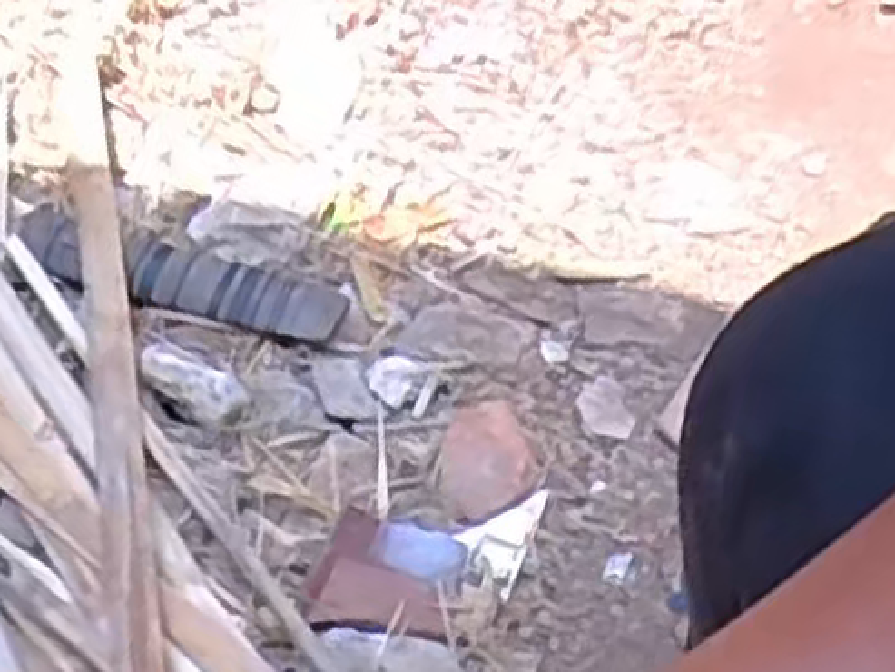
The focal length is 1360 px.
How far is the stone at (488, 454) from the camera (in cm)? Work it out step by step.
Endpoints: (486, 399), (486, 521)
Actual size ≈ 7.7 cm
Apparent size = 521 - 399 = 122 px
Depth = focal length × actual size / apparent size = 1360 × 7.7 / 122 = 85.8 cm
